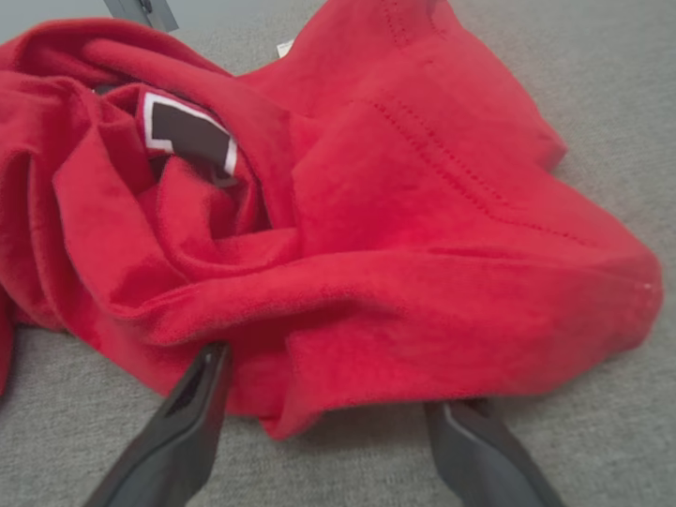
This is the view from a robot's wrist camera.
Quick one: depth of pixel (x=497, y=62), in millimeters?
About 182 mm from the camera.
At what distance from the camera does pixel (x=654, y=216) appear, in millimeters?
126 mm, roughly.
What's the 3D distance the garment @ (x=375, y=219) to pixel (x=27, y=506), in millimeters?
About 120 mm.
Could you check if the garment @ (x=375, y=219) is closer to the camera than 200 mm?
yes
